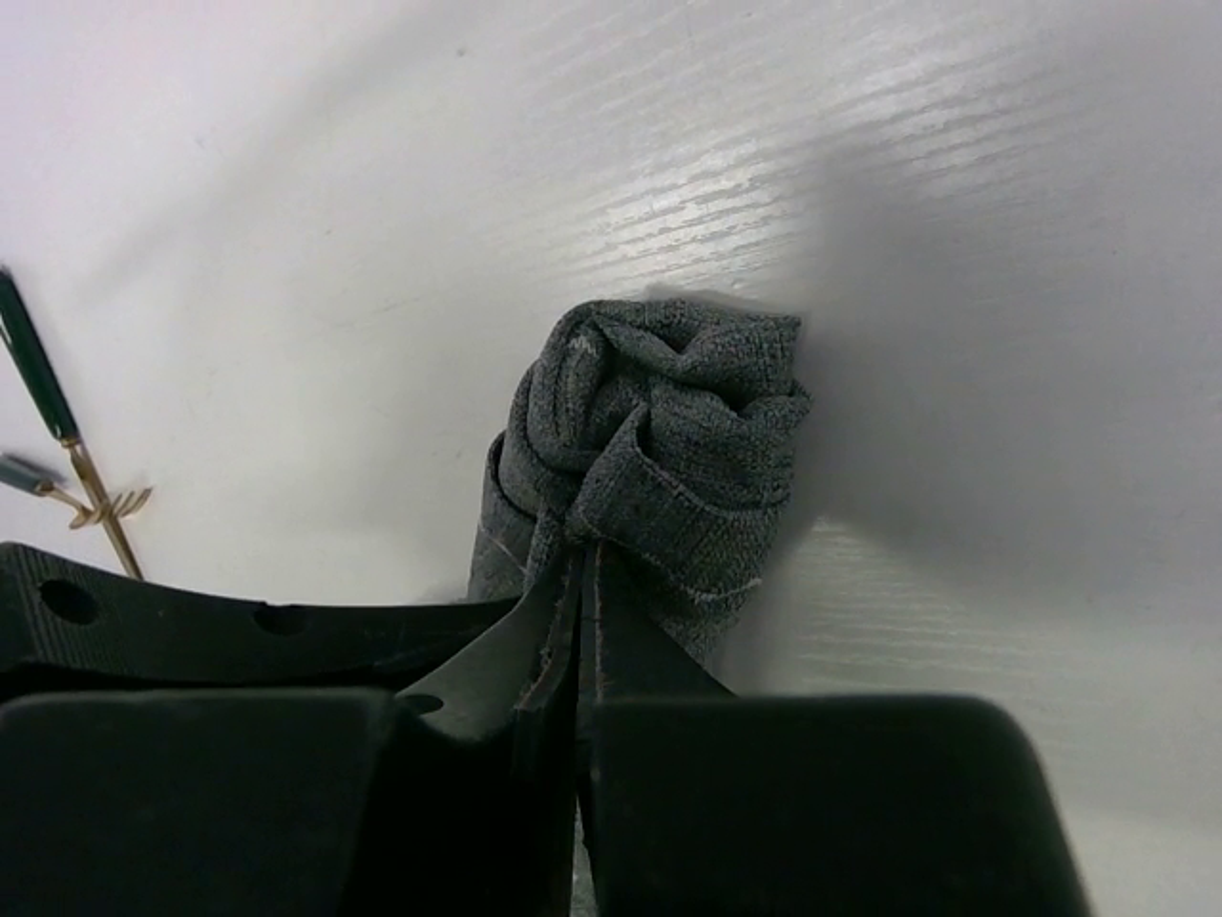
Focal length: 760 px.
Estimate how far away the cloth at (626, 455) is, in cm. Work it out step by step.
Actual size ≈ 5.6 cm
Opposite edges: (509, 422), (785, 500)
Size in the image = √((785 - 509)² + (500 - 422)²) = 287 px
Depth = focal length × actual size / size in the image = 760 × 5.6 / 287 = 14.8 cm
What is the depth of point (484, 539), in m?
0.168
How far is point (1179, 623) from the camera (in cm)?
11.7
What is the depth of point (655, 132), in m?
0.138
